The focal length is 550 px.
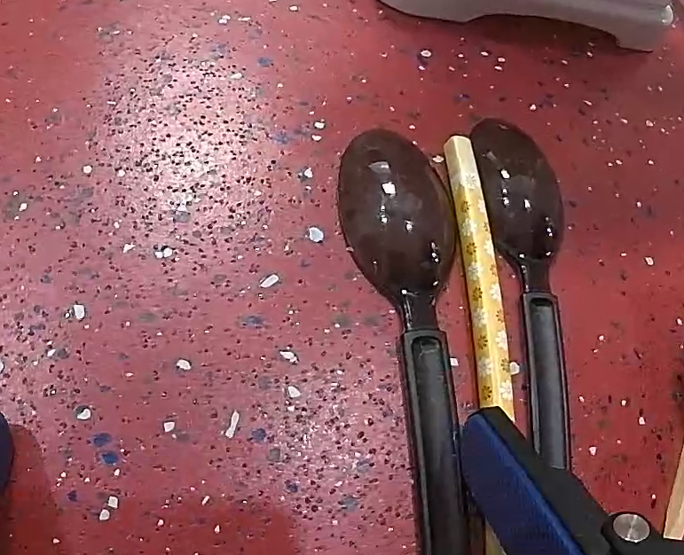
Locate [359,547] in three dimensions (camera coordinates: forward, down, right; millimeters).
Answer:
(110, 59, 6)

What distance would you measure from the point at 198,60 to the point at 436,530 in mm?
148

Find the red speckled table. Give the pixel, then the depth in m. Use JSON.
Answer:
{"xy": [51, 89], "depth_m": 0.144}

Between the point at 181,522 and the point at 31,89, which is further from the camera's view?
the point at 31,89

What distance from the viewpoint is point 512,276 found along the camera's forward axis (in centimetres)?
14.6

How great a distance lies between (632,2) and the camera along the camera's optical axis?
0.188 m

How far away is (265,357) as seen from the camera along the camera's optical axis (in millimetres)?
123

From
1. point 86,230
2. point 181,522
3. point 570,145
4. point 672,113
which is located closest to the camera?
point 181,522

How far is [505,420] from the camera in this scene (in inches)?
4.31

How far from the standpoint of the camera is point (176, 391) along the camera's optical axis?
0.116m

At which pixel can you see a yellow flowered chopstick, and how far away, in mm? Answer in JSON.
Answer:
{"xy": [478, 268], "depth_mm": 140}

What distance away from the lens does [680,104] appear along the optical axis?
205mm

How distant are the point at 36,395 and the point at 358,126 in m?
0.115

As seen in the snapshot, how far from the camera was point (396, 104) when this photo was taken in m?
0.165

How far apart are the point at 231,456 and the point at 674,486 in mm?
124

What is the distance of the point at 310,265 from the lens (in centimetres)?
13.5

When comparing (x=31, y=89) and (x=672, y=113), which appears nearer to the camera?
(x=31, y=89)

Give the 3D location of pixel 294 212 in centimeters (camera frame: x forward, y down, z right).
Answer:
(14.1, -1.7, -1.2)

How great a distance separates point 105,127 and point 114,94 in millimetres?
13
